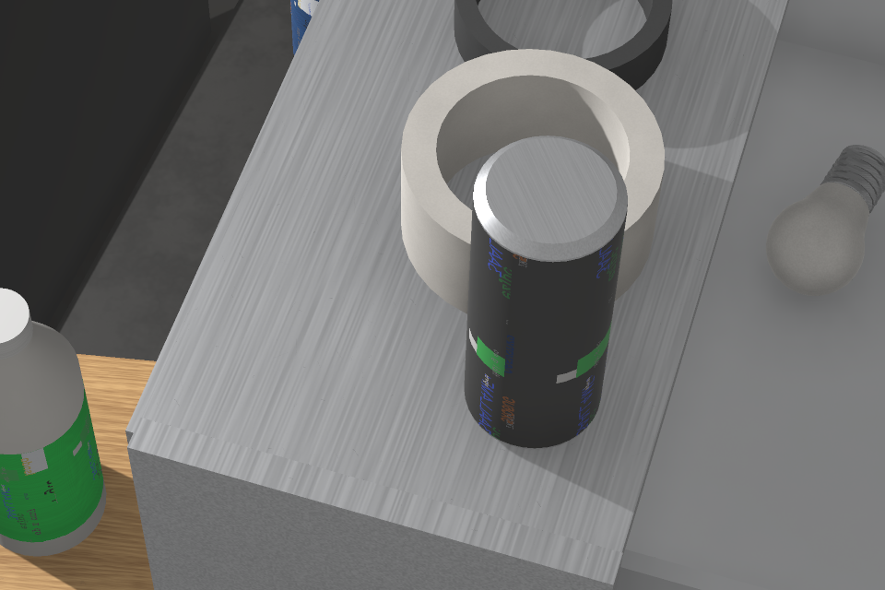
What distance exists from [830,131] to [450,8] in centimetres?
19.6

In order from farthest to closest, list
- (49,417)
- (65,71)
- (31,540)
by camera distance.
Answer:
(65,71)
(31,540)
(49,417)

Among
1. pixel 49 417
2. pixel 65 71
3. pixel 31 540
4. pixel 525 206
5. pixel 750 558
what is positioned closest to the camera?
pixel 525 206

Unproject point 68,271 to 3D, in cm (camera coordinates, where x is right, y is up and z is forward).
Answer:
(-34.5, 2.2, 214.0)

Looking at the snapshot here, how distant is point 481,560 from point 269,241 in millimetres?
163

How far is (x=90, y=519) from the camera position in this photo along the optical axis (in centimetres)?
115.7

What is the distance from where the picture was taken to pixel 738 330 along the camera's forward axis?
101.8 centimetres

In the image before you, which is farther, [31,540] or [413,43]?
[31,540]

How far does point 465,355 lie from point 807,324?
0.612ft

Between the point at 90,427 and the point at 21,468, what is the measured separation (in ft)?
0.148

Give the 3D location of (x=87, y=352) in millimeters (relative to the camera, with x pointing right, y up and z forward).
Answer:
(-188, -30, 1227)

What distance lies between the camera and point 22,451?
1.073m

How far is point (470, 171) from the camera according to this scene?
0.963m

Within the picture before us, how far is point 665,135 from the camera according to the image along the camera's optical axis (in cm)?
97.5

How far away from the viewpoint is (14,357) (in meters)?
1.044

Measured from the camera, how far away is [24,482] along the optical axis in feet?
3.596

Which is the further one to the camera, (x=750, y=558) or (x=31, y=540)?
(x=31, y=540)

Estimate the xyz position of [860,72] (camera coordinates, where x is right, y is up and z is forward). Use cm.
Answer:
(19.8, 10.6, 110.1)

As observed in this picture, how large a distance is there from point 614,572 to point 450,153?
0.628 ft

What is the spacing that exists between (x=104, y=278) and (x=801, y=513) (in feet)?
1.476

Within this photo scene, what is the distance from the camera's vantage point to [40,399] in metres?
1.058

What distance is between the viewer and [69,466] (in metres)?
1.104

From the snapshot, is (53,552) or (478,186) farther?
(53,552)
